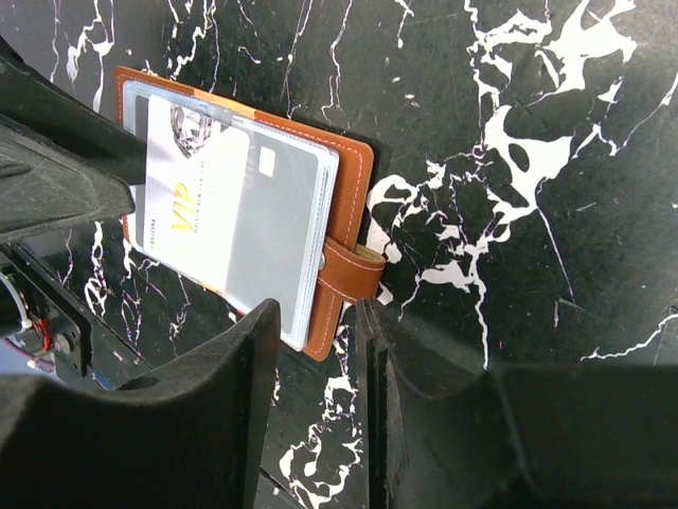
The z-distance from the camera to pixel (30, 319) is 0.381 metres.
The Euclidean distance from pixel (75, 316) to pixel (30, 319) measures 0.069 metres.
Along the camera's viewing axis, pixel (323, 120) is 0.167 metres out.
Pixel (144, 305) has a depth from the camera of 0.286 metres.
